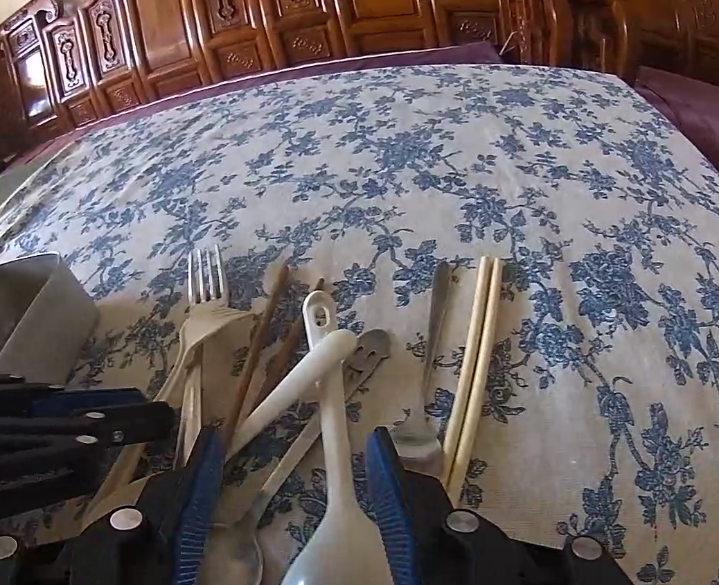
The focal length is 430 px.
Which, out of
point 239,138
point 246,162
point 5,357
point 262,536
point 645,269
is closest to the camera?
point 262,536

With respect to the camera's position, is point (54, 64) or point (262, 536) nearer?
point (262, 536)

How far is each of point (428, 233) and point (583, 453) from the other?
0.164m

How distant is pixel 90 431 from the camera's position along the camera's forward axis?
0.121 metres

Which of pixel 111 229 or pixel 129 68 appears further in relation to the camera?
pixel 129 68

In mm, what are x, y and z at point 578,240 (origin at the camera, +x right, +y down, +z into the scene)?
(143, -36, 249)

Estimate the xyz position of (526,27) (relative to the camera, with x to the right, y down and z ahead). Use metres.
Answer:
(0.373, -0.563, 0.731)

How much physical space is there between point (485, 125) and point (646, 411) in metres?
0.309

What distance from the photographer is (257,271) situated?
0.269m

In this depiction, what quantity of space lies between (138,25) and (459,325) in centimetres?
153.0

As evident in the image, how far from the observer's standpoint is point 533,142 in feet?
1.148

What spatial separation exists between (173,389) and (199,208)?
188mm

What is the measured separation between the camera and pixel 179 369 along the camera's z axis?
0.683 ft

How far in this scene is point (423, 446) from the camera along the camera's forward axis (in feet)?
0.544

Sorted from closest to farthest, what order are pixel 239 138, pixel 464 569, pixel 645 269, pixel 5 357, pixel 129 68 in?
pixel 464 569, pixel 5 357, pixel 645 269, pixel 239 138, pixel 129 68

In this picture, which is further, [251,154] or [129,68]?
[129,68]

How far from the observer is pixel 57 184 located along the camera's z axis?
514 millimetres

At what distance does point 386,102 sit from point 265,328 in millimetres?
346

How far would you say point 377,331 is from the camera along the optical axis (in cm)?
21.8

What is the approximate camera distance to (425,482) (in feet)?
0.297

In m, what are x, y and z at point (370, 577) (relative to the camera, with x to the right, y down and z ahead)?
(0.007, 0.088, 0.112)

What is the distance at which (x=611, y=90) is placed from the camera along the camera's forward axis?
45.4 cm

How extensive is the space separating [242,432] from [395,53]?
1.161 meters
